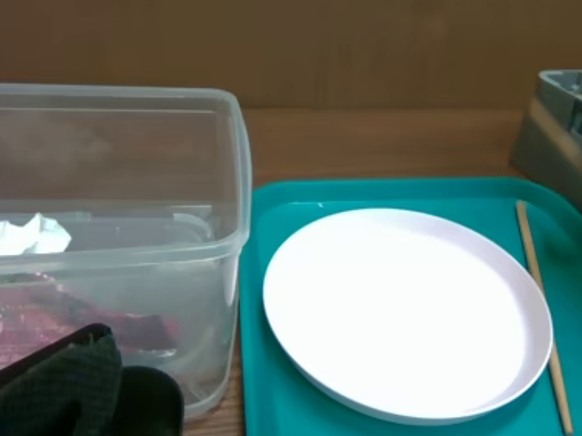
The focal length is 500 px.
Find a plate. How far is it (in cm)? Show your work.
Position in the image: (407, 311)
Endpoints: (263, 288), (550, 345)
Span in the image = sqrt((550 - 263)**2 + (345 - 288)**2) = 293 px
Actual span ~ 18.1 cm
Depth = focal length * actual span / span in the image = 500 * 18.1 / 293 = 30.9 cm
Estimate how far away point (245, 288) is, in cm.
33.4
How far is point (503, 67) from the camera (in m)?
0.675
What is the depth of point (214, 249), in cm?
22.0
